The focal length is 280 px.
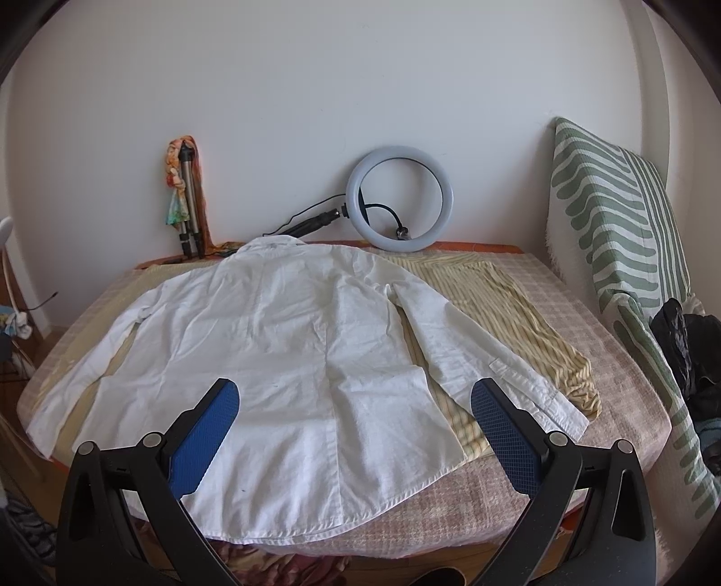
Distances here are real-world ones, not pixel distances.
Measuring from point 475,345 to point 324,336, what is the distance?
0.199 metres

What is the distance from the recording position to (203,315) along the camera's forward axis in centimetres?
41.0

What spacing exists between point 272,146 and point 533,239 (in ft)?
2.475

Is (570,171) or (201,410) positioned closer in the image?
(201,410)

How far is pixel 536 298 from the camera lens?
445 mm

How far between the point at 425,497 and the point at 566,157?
770mm

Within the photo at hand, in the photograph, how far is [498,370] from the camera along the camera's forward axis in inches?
11.52

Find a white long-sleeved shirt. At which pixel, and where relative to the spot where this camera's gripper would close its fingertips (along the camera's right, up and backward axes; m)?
(288, 357), offset (-0.086, -0.036, -0.208)

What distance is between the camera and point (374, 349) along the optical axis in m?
0.349

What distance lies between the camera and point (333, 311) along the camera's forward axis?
40.3 cm

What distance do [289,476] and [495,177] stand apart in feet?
2.436

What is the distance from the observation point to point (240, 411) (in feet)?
0.866

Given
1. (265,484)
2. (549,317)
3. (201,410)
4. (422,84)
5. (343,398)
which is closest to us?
(201,410)

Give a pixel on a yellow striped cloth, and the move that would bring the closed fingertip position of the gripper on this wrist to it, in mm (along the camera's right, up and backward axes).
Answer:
[510, 306], offset (262, 24, -294)

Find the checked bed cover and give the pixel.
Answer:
[622, 384]

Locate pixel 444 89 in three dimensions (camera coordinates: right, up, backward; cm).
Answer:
(20.7, 48.8, -48.8)

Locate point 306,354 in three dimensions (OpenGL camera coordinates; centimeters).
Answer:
(-6.1, -6.9, -33.9)

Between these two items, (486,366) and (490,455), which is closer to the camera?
(490,455)

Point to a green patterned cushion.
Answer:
(618, 235)

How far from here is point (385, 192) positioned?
63.0cm

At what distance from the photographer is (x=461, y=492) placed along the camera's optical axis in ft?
0.619

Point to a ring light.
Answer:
(398, 200)
